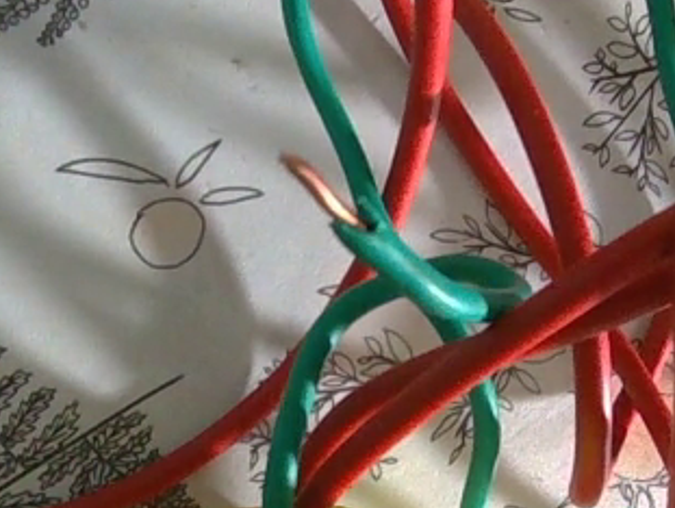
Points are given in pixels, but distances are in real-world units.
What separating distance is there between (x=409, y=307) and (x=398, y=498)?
0.02m

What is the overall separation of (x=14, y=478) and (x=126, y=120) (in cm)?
4.1

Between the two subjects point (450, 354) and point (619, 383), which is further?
point (619, 383)

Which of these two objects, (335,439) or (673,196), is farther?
(673,196)

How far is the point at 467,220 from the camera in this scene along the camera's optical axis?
104 mm

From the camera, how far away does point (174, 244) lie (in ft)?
0.31

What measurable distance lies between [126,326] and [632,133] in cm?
6.8

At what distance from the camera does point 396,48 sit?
10.3cm

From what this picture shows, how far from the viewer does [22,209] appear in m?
0.09

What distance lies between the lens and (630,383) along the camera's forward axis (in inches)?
4.12

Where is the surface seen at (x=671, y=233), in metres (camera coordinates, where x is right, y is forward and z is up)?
(0.025, 0.065, 0.002)

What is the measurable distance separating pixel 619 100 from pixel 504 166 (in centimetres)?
1.9

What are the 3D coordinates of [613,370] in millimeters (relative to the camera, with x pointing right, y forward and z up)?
(33, 105, -14)

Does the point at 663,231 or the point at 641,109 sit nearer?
the point at 663,231

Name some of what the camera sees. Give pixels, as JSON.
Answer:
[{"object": "green cable", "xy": [341, 142]}]

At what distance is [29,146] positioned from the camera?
0.09 m

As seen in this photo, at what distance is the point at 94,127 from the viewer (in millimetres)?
93

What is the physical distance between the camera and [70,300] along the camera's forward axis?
91 millimetres
